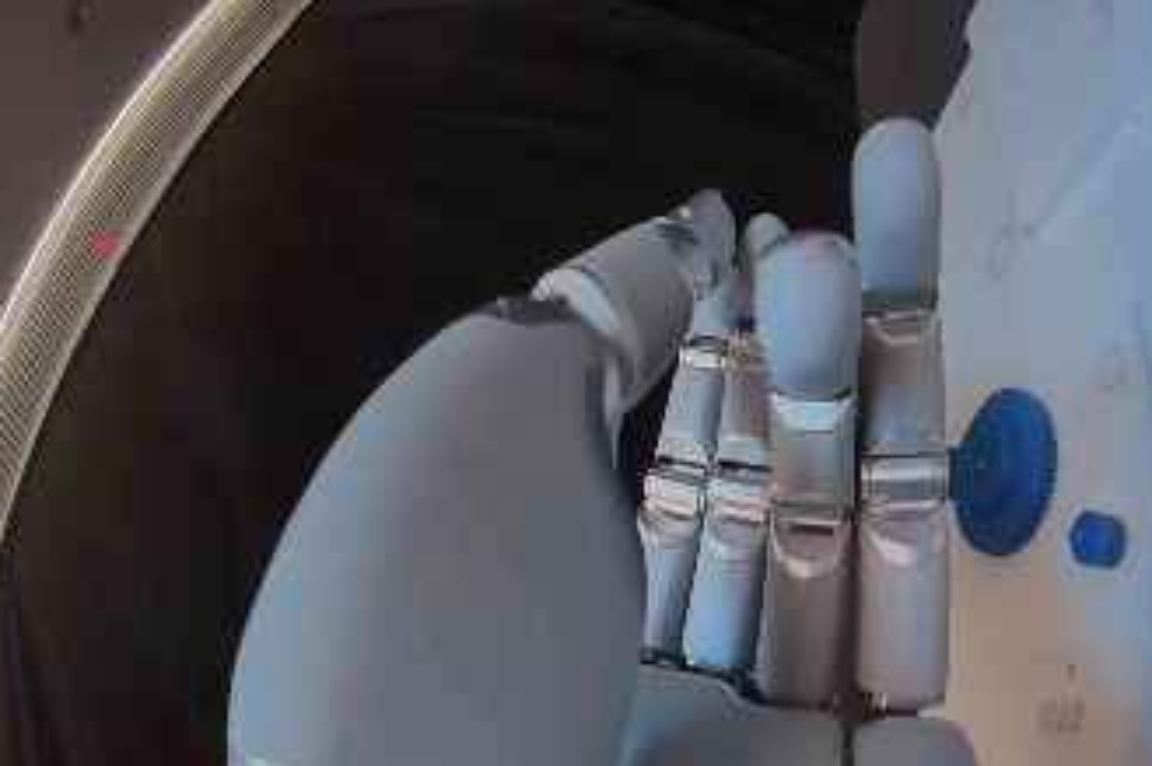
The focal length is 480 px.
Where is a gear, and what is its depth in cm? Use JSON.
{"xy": [1003, 470], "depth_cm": 14.9}
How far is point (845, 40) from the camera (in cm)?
91.0
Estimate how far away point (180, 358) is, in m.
0.880
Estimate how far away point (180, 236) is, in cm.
105.0
